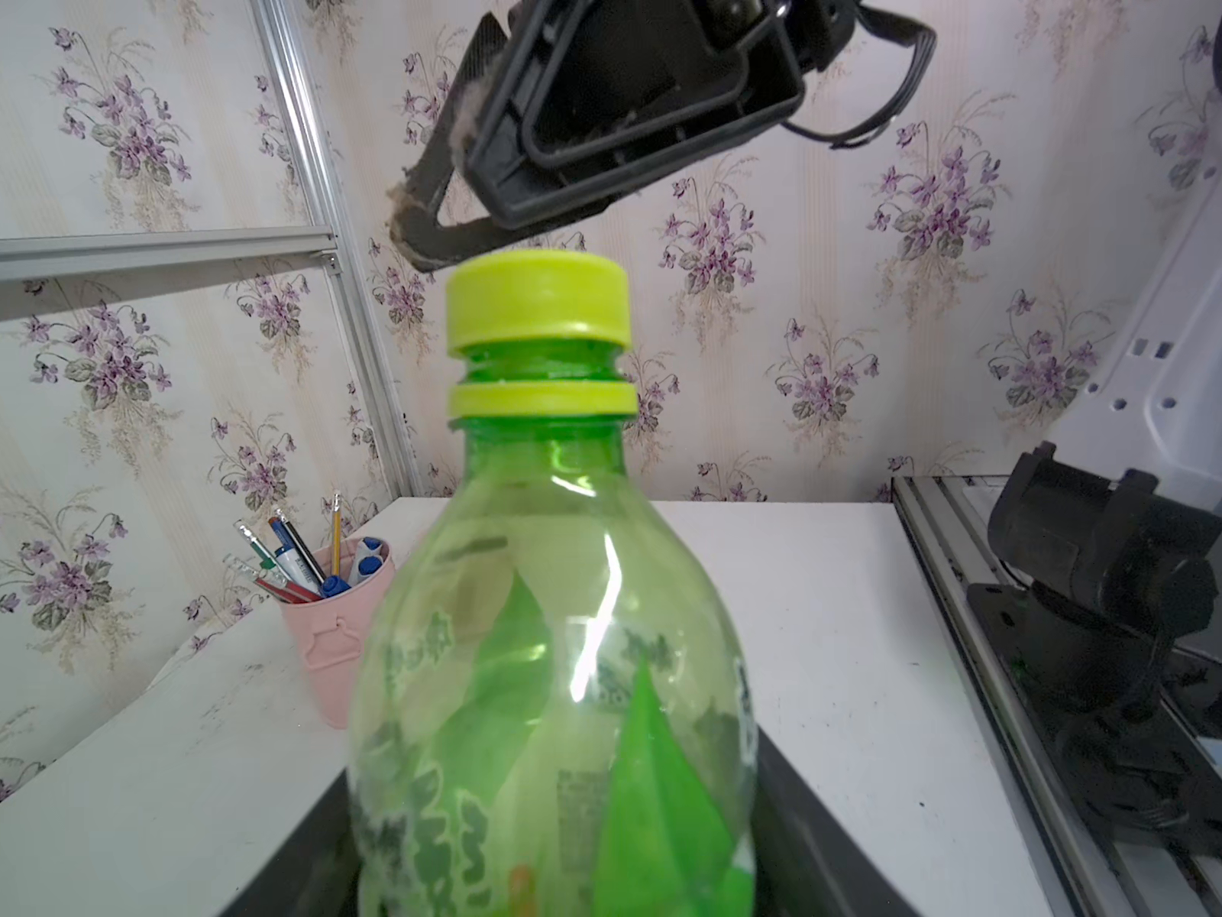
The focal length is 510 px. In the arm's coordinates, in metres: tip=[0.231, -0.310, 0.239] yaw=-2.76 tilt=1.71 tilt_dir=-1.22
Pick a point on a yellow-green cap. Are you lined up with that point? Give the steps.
Yellow-green cap: at (536, 307)
Where the gripper would land if it went straight down: (569, 743)
Gap right in the picture ≈ 0.007 m (as if seen from straight overhead; perspective puts the point's pixel left of the landing spot)
Gap up in the picture ≈ 0.001 m
Picture right, in the arm's axes = (cos(yaw), sin(yaw)) = (cos(-2.76), sin(-2.76)) = (-0.928, -0.372)
Picture up, in the arm's axes = (-sin(yaw), cos(yaw)) = (0.372, -0.928)
Move = gap right · picture right + gap up · picture up = 0.007 · (-0.928, -0.372) + 0.001 · (0.372, -0.928) = (-0.006, -0.004) m
New position = tip + move = (0.231, -0.310) + (-0.006, -0.004) = (0.225, -0.314) m
Length of the move = √((-0.006)² + (-0.004)²) = 0.007 m
Lined up (within 0.02 m)? 0.007 < 0.02, so yes
